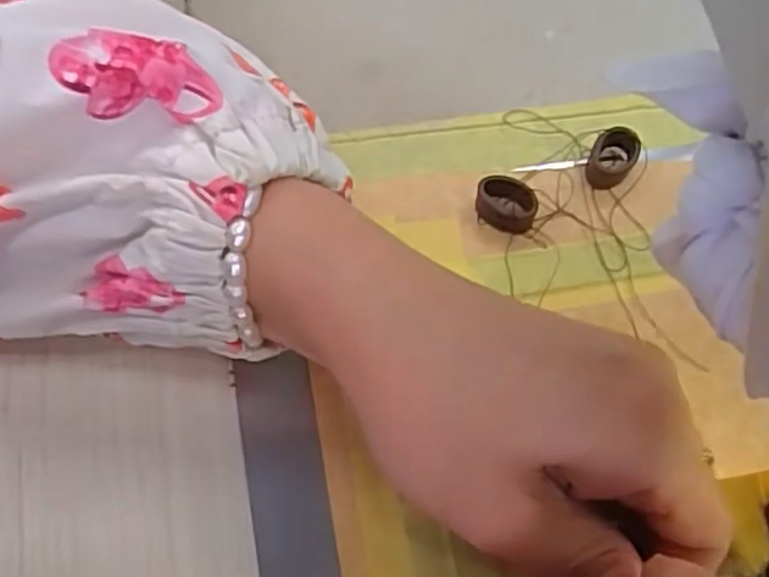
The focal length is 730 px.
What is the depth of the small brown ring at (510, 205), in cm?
24.0
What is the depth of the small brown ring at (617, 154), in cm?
25.0
